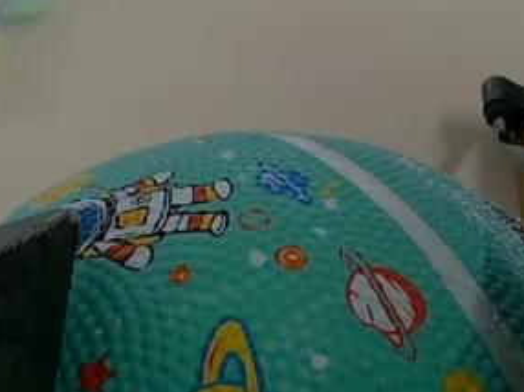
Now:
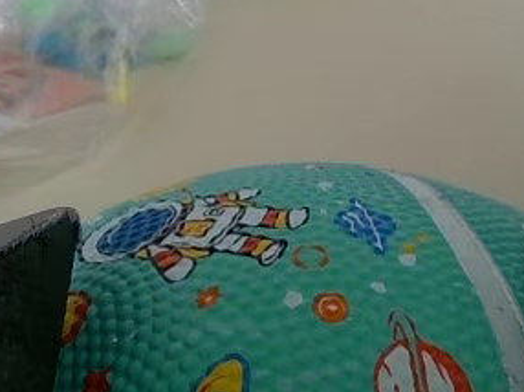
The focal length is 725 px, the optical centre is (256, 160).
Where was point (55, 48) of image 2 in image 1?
out of view
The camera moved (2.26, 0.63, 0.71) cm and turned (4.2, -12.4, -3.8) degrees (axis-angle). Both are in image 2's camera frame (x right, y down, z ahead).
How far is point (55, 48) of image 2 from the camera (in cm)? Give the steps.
Same point in image 1: out of view, so can't triangulate
Depth by eye ~ 52.6 cm
